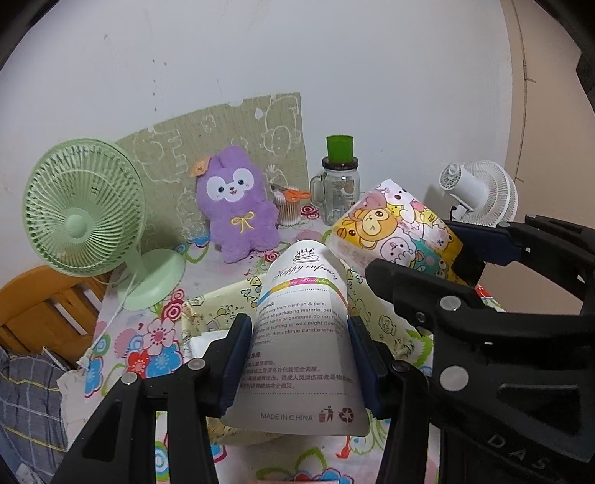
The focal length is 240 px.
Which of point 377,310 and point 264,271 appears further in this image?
point 264,271

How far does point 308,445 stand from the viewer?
0.182 m

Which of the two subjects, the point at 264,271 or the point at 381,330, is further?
the point at 264,271

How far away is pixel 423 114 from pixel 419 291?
73.2 centimetres

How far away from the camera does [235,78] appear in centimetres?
38.7

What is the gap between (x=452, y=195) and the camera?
0.592 metres

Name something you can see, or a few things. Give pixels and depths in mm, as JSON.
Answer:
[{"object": "purple plush toy", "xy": [237, 209], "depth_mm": 418}, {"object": "soft fabric basket", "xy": [217, 309], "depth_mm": 255}]

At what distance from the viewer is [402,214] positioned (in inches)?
4.34

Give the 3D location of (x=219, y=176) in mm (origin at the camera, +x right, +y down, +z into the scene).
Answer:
(-148, -127, 423)

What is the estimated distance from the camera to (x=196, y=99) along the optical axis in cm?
38.3

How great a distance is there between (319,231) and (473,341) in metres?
0.456

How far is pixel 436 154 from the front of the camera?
0.674 metres

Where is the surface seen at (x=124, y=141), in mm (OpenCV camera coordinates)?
(-357, -218, 360)

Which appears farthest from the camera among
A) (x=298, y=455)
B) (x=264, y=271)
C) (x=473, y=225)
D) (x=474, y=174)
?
(x=474, y=174)

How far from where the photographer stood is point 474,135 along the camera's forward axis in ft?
2.268

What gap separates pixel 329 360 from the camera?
0.270 feet

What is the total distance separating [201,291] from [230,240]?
0.109 m

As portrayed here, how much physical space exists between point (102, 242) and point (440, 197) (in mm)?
1012
